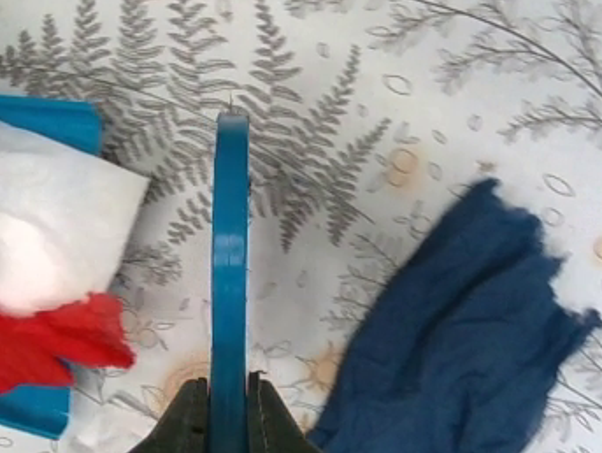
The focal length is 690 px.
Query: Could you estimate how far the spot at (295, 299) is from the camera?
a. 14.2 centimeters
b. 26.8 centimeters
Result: b
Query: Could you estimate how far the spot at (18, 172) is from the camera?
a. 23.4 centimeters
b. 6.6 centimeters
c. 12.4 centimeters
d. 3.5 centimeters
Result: a
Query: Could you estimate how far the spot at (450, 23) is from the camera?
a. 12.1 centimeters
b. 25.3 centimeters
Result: b
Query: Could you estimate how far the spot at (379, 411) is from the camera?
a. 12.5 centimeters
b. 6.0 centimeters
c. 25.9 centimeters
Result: c
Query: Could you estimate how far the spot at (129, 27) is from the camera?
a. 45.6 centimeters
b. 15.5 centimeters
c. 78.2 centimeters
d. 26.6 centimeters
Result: d
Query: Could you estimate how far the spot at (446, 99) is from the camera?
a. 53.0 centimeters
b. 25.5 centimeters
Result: b
